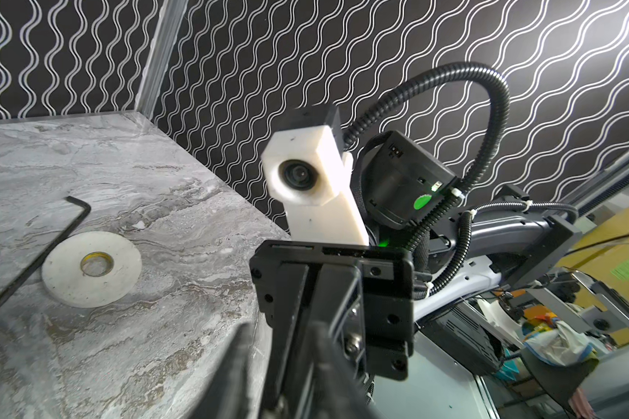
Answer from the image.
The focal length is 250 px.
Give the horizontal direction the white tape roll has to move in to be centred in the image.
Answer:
Right.
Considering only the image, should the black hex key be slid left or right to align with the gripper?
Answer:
Right.
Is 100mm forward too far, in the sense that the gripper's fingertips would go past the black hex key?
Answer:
Nope.
